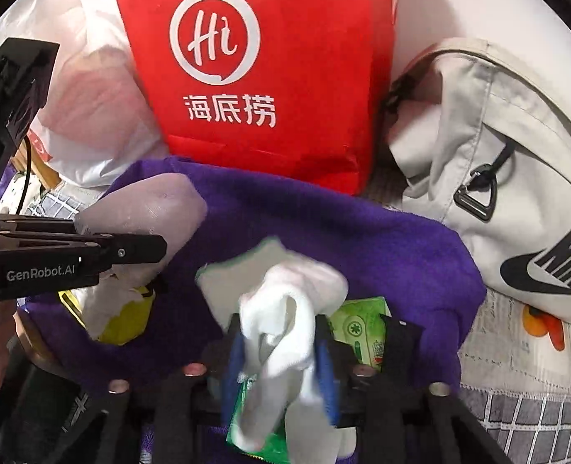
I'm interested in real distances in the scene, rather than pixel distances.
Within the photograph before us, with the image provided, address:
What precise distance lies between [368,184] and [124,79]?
31.5cm

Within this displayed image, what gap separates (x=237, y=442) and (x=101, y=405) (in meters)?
0.078

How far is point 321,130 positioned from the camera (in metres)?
0.174

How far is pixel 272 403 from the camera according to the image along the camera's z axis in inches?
3.48

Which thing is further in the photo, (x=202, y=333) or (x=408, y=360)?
(x=202, y=333)

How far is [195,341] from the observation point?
0.515ft

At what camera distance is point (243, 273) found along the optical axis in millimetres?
169

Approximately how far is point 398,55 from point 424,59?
59 mm

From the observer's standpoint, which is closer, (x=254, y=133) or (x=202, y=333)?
(x=202, y=333)

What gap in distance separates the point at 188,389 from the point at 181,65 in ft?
0.740

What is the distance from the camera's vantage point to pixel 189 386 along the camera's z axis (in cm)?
6.4

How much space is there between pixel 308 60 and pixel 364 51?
3.6 cm

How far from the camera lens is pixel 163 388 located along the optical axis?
0.062m

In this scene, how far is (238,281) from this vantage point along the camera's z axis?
6.50 inches

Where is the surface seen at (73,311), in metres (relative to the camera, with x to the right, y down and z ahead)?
(-0.179, 0.061, 0.152)

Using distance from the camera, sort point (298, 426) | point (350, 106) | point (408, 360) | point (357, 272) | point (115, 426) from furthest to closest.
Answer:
point (357, 272), point (350, 106), point (408, 360), point (298, 426), point (115, 426)

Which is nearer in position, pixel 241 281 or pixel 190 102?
pixel 241 281

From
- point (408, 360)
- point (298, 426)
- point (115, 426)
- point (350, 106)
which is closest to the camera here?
point (115, 426)

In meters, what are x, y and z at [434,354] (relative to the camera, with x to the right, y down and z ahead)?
(0.092, 0.071, 0.123)

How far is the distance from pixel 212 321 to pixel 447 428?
0.517ft

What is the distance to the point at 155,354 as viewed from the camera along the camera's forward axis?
0.150 metres

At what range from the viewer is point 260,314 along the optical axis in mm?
103

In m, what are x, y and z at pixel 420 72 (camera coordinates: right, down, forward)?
(0.110, -0.134, 0.158)
